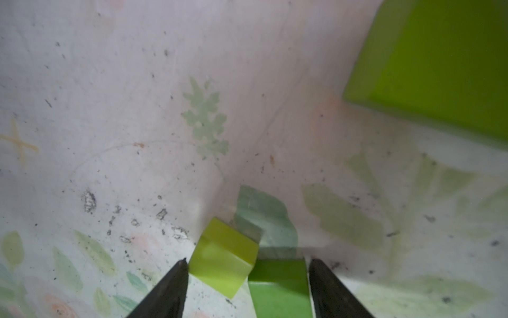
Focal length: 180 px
Lining my fingers up with the paler green cube @ x=223, y=261 takes a sideways move of 12mm to the left.
Aligning the claw with the darker green cube @ x=279, y=286 in the end effector's frame takes 16mm to the right and 1mm down.
Looking through the camera, the darker green cube @ x=279, y=286 is about 89mm away.
